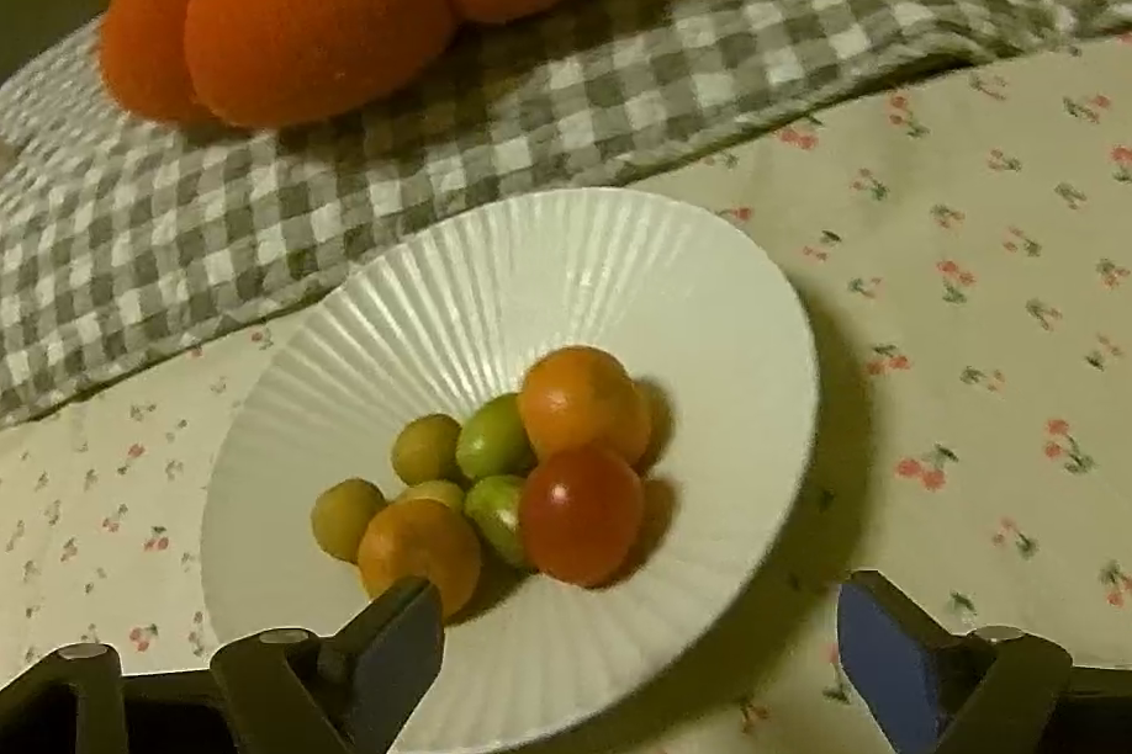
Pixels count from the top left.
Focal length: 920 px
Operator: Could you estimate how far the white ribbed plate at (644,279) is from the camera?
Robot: 32.3 centimeters
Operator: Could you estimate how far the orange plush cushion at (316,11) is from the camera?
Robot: 35.5 centimeters
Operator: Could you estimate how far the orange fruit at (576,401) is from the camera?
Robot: 27.5 centimeters
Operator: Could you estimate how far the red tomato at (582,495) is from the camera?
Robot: 24.9 centimeters
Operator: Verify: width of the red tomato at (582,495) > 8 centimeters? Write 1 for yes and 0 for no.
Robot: 0
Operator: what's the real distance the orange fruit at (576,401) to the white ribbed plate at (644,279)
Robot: 6.7 centimeters
